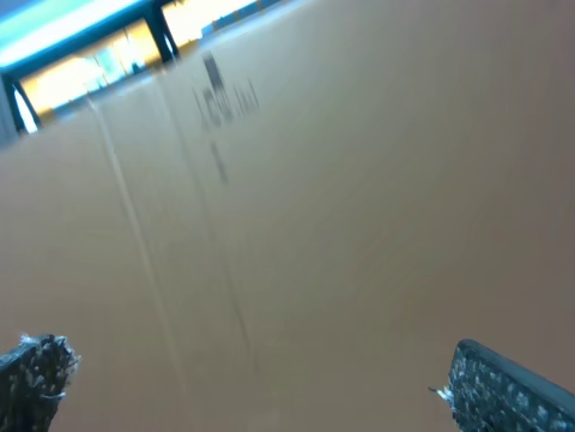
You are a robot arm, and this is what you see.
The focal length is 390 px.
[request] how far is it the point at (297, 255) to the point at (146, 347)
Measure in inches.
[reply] Approximately 12.7 inches.
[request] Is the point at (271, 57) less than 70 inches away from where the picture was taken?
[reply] Yes.
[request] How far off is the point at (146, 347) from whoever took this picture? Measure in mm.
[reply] Approximately 684 millimeters.
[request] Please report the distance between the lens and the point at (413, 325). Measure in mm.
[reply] Approximately 618 millimeters.
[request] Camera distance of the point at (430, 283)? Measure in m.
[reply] Approximately 0.616 meters.
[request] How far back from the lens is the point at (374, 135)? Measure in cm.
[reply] Approximately 63.8 centimeters.
